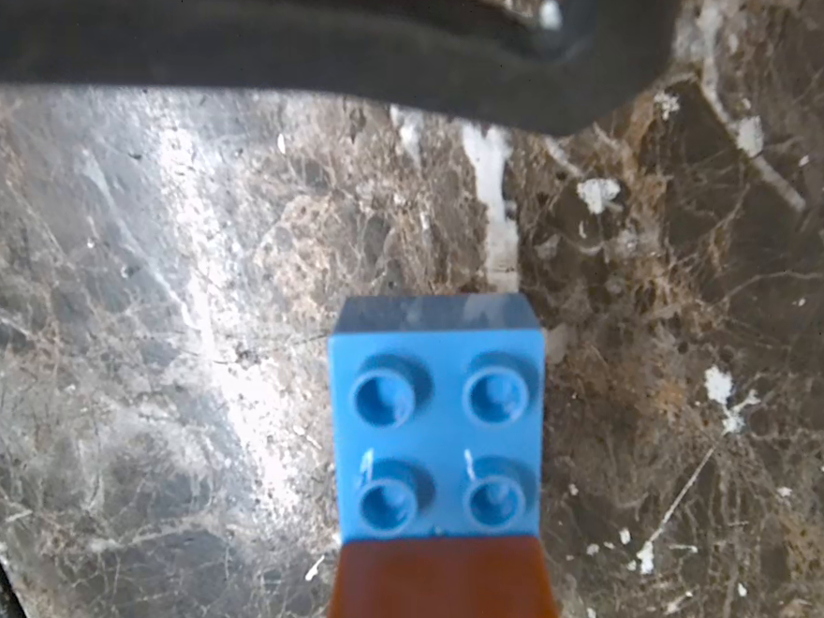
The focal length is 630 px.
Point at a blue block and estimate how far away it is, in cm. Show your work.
Location: (437, 366)
Edge pixels: (333, 419), (541, 413)
Apparent span = sqrt((541 - 333)**2 + (419 - 413)**2) = 208 px
True span ~ 3.1 cm
Distance from the camera = focal length * true span / apparent span = 630 * 3.1 / 208 = 9.4 cm
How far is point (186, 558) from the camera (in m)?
0.191
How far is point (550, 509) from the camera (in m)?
0.189
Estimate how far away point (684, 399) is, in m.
0.179
